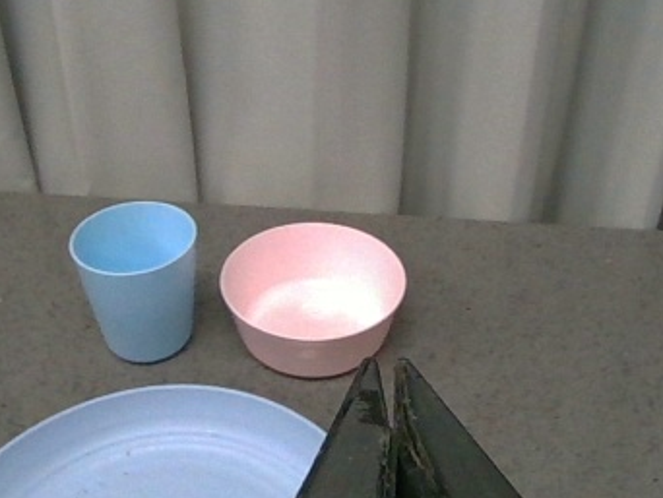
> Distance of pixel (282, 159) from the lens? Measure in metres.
0.629
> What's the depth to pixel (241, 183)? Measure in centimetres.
65.6
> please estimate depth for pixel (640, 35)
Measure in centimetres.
56.5
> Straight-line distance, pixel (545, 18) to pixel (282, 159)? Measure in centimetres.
22.9
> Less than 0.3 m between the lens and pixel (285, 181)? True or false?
False.
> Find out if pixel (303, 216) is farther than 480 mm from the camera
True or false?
True.
